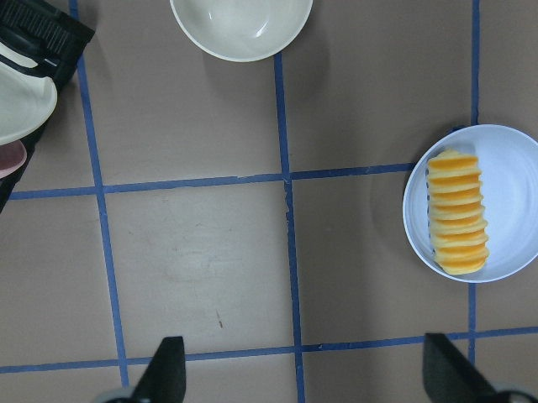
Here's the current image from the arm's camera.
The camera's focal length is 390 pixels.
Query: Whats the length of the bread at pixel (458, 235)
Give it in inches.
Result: ~6.0 in
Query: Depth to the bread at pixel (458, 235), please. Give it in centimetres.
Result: ~46.6 cm
